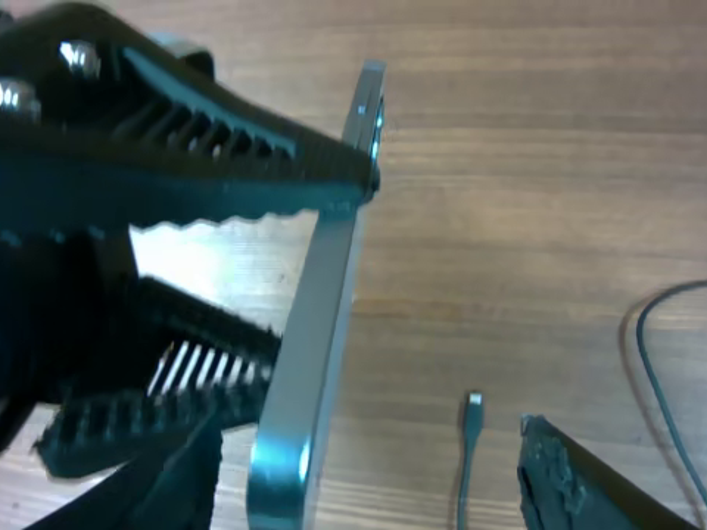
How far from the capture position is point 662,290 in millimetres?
340

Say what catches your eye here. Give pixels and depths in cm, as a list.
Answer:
- charger (472,415): 34.2 cm

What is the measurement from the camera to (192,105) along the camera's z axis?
10.8 centimetres

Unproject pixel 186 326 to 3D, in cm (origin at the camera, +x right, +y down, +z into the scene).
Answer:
(-5.6, 2.1, 16.3)

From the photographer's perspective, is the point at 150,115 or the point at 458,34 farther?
the point at 458,34

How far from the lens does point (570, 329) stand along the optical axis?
1.130ft

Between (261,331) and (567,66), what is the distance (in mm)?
357

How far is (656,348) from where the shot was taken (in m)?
0.33

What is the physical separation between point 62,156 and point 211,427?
54 mm

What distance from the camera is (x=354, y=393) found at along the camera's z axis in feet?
1.18

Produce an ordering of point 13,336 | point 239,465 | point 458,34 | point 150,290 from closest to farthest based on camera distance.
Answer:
point 13,336, point 150,290, point 239,465, point 458,34

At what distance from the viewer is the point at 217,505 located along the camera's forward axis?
359 mm

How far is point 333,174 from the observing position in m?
0.10

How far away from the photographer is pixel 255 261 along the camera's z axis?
0.39 metres

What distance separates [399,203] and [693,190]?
0.732 ft

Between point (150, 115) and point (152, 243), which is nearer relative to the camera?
point (150, 115)

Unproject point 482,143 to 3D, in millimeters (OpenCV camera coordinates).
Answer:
(105, -99, 383)

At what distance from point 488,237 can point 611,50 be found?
0.19 meters
